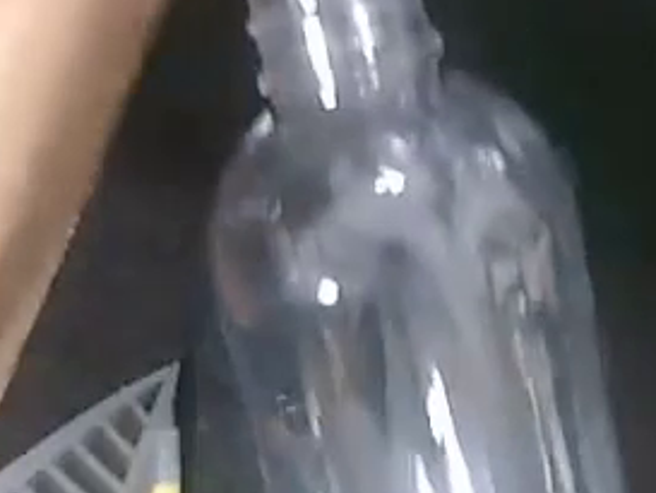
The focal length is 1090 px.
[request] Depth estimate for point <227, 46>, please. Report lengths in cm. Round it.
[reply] Point <227, 46> sits about 14 centimeters away.
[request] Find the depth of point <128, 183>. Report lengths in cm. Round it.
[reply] That's 15 centimeters.
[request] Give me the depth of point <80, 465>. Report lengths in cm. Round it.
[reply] Roughly 11 centimeters.
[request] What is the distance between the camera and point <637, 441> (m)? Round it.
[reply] Its depth is about 0.16 meters.
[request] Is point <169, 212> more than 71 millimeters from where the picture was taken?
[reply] yes
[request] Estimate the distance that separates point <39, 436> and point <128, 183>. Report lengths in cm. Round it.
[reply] About 4 centimeters, straight-line.
